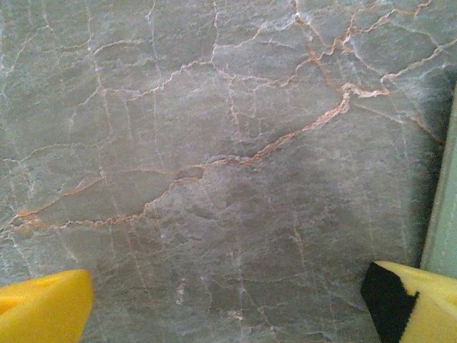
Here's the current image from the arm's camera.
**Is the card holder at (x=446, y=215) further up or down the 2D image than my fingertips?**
up

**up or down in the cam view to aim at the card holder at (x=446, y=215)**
up

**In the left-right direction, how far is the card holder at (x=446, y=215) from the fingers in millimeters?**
right: 70 millimeters

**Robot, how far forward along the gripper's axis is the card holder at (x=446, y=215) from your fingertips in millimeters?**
around 6 millimeters

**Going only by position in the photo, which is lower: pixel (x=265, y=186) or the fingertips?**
the fingertips

